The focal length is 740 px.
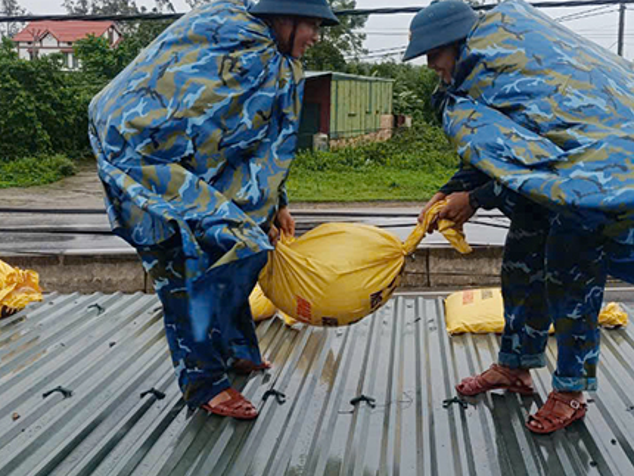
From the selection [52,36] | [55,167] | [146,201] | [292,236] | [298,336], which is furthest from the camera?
[52,36]

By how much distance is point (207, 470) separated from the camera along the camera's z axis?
8.11ft

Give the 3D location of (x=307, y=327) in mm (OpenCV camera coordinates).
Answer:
(-42, 468, 3939)

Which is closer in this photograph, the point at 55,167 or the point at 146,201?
the point at 146,201

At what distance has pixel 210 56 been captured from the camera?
2577 mm

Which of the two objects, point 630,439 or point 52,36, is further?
point 52,36

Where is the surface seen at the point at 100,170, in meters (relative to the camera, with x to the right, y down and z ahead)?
(-0.73, -0.24, 2.59)

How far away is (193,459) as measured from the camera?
256 centimetres

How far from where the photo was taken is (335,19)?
285 cm

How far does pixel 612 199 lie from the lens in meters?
2.08

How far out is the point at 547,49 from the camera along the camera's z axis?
2.40 meters

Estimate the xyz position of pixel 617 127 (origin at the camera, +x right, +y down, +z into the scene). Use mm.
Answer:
(950, -350, 2225)

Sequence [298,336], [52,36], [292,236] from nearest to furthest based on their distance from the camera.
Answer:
[292,236]
[298,336]
[52,36]

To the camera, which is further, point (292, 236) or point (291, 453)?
point (292, 236)

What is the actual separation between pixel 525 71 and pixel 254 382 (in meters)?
1.74

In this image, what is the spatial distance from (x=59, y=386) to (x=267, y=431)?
0.98 m

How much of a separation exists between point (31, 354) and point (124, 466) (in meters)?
1.33

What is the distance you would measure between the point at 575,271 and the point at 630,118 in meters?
0.58

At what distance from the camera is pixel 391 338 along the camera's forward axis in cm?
370

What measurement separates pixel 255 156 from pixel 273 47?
40cm

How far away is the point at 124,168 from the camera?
2577 millimetres

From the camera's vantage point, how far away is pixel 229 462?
8.30ft

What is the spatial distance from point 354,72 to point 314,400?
22.6 m
